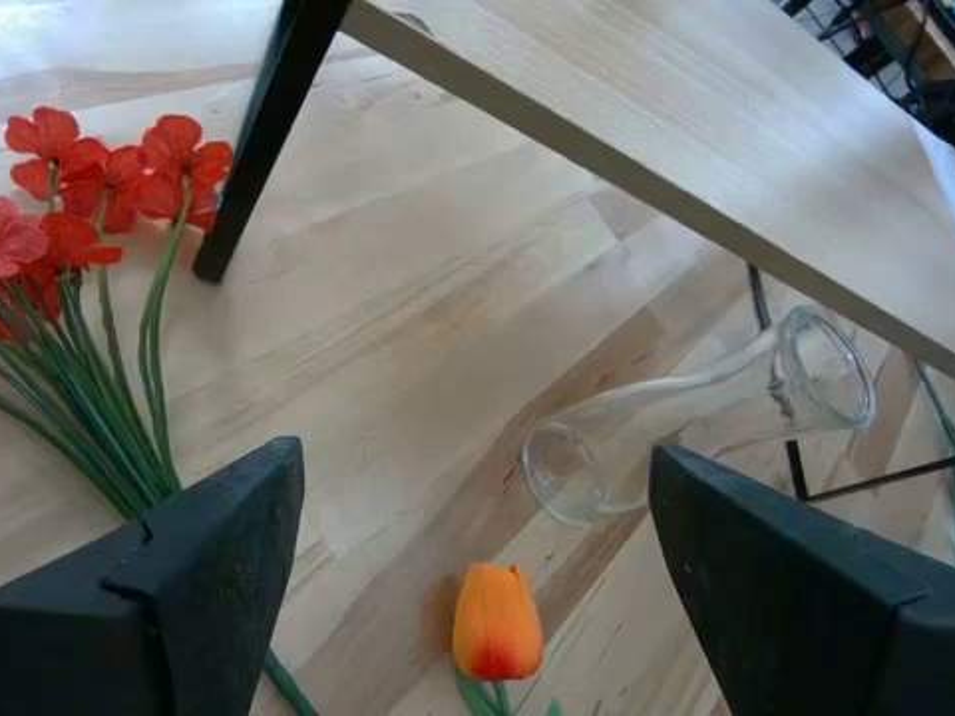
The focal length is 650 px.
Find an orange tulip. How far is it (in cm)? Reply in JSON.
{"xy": [496, 645], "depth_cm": 24.6}
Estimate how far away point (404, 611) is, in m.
0.265
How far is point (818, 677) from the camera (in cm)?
6.8
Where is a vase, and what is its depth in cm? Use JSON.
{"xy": [788, 388], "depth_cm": 23.6}
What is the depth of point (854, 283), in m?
0.251
